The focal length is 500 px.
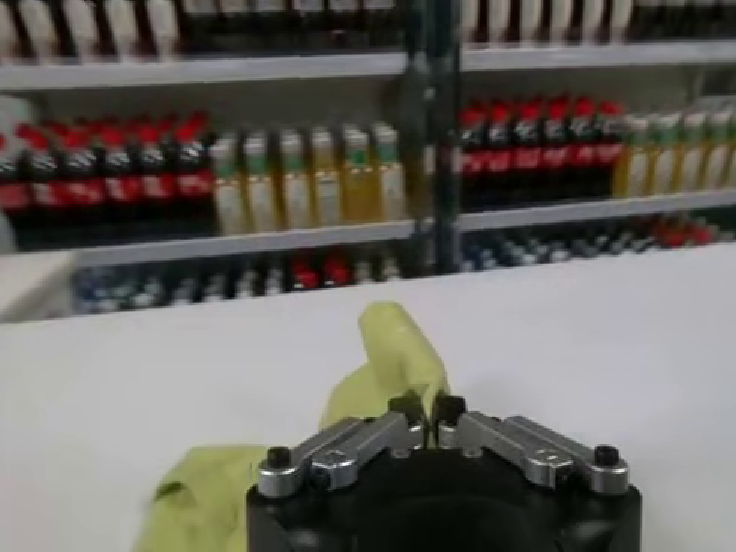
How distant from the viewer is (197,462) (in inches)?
13.06

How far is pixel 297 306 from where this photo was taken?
589 millimetres

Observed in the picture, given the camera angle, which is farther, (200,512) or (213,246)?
(213,246)

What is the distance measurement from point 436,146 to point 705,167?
2.449 feet

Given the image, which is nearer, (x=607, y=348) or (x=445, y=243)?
(x=607, y=348)

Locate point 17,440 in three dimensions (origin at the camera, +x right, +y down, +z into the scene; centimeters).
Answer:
(-27.7, 13.0, 40.2)

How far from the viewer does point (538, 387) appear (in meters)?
0.42

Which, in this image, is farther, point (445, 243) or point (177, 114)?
point (177, 114)

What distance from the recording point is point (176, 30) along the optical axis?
0.98m

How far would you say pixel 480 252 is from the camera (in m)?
1.34

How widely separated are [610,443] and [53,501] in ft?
1.29

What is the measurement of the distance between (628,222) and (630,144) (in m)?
0.32

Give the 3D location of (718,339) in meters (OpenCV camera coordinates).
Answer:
(0.349, 0.063, 0.468)

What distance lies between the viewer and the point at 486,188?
1.16 metres

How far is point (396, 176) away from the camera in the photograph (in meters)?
1.12

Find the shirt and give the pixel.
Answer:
(388, 353)

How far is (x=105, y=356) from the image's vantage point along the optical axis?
514 millimetres

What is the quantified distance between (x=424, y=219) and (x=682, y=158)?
0.69m
